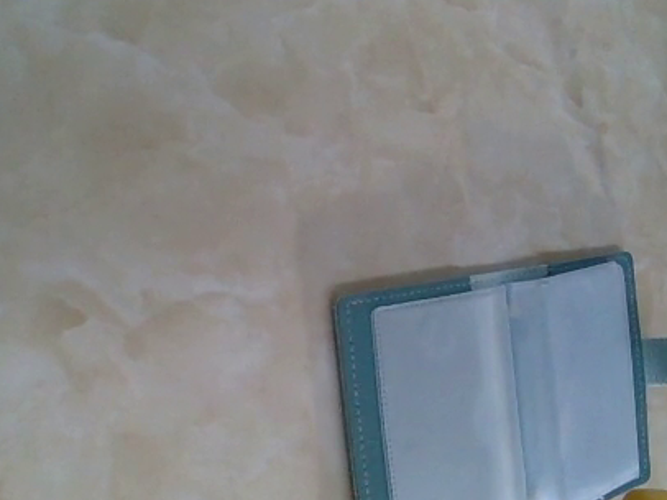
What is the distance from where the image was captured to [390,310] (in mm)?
216

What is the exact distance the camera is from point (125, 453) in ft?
0.559

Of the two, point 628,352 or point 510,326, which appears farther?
point 628,352

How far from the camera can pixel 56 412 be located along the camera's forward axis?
0.529ft

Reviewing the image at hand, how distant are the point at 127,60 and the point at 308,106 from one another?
59mm

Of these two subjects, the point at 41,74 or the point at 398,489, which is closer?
the point at 41,74

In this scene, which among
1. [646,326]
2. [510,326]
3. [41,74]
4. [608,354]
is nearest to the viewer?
[41,74]

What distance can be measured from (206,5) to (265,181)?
0.055 meters

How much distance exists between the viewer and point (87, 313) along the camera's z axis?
16.8 centimetres

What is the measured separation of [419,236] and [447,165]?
0.030 meters

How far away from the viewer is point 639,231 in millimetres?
309

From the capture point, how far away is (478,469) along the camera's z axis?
0.759 feet

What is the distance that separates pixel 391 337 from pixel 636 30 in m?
0.205

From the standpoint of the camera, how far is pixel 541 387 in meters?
0.249

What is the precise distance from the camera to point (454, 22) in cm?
25.0

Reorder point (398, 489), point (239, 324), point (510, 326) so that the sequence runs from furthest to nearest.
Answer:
point (510, 326), point (398, 489), point (239, 324)

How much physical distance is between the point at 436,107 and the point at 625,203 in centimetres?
11.6

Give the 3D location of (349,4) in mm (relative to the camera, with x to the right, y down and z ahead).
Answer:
(5, -83, 223)

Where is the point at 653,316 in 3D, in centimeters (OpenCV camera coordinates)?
(14.9, 3.1, 31.1)

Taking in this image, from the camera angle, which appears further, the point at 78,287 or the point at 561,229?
the point at 561,229

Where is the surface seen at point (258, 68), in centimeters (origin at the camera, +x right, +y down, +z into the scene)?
(-2.3, -5.6, 20.2)

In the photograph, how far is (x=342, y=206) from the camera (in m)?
0.216

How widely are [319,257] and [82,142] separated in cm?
8.0
